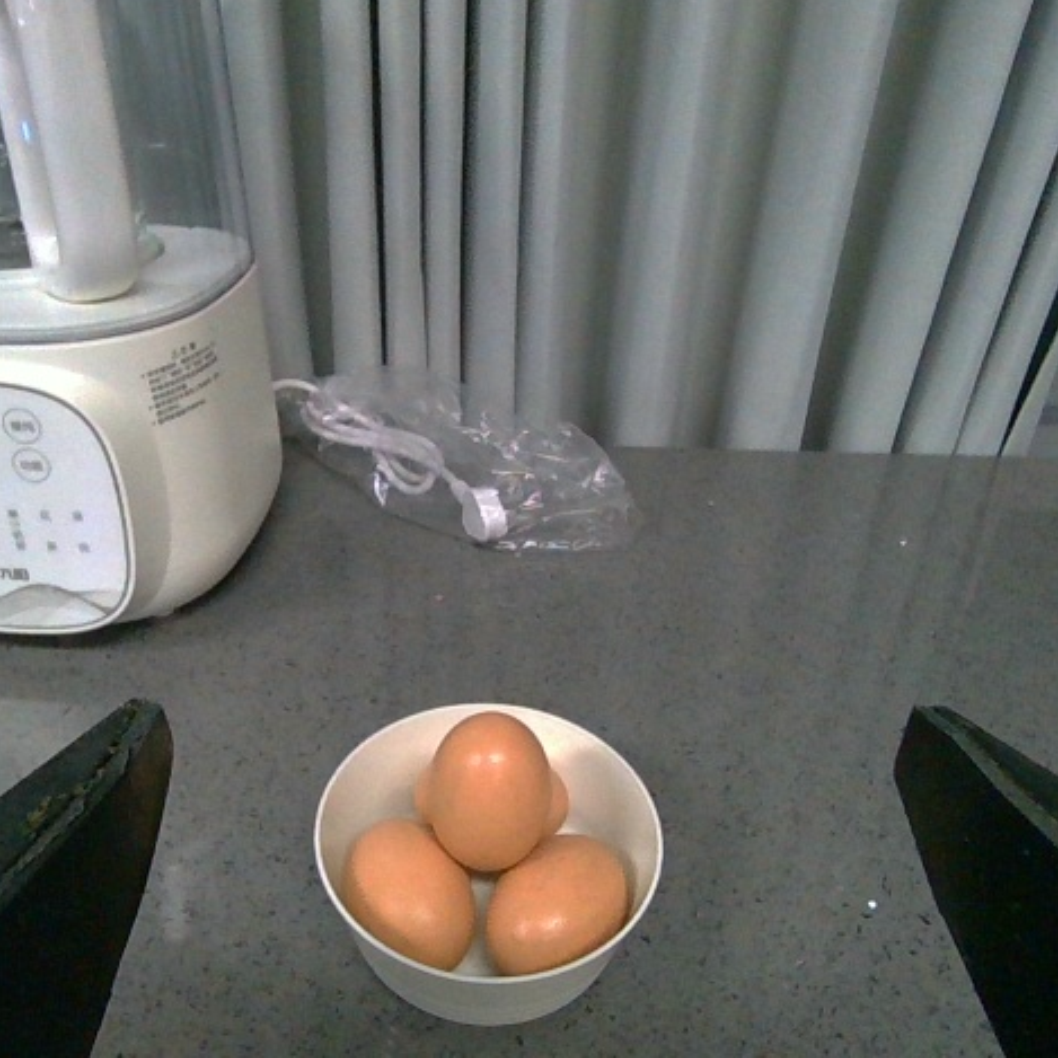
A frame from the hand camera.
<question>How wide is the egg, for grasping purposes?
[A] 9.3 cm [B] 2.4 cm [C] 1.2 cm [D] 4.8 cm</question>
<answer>D</answer>
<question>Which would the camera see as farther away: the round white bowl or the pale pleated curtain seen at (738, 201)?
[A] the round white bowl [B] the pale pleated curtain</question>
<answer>B</answer>
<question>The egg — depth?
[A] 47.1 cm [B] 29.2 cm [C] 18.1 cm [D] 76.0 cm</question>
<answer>B</answer>
